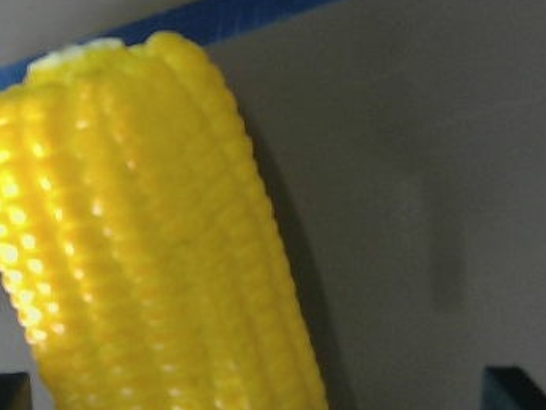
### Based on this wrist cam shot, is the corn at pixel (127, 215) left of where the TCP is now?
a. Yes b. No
a

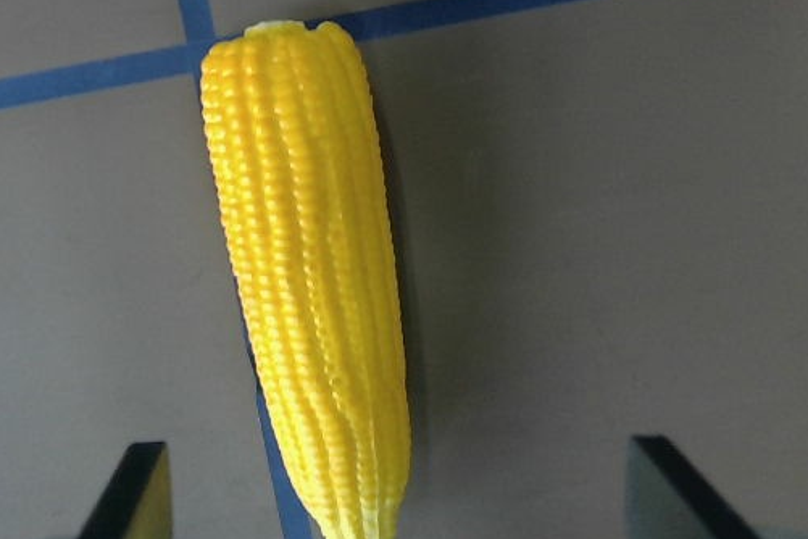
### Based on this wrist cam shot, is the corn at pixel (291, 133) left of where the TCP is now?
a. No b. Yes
b

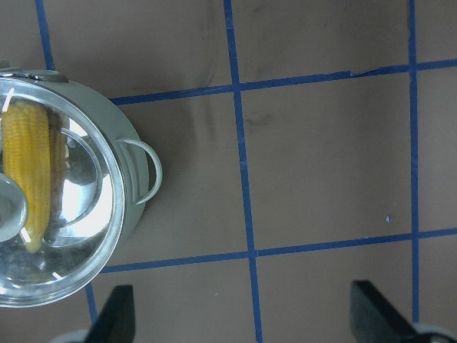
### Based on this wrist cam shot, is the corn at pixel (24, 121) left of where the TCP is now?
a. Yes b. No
a

